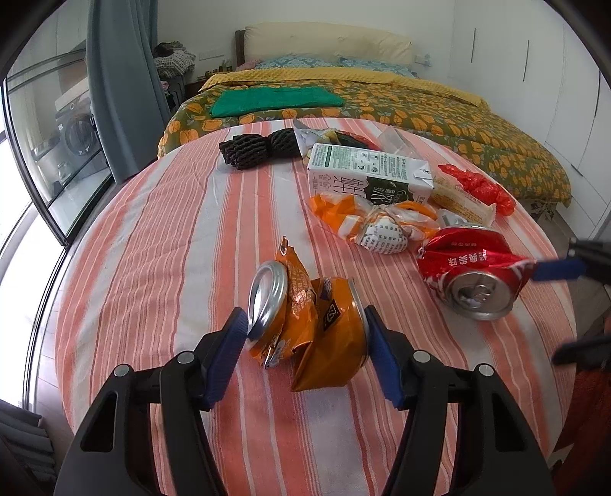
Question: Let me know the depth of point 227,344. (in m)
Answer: approx. 0.086 meters

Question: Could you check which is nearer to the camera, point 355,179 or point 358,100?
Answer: point 355,179

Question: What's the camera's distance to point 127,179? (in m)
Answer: approx. 1.274 meters

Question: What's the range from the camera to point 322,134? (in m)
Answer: approx. 0.250 meters

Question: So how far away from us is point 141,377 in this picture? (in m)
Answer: approx. 0.063 meters

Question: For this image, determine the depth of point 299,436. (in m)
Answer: approx. 0.101 meters

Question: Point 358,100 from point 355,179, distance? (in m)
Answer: approx. 0.548 meters

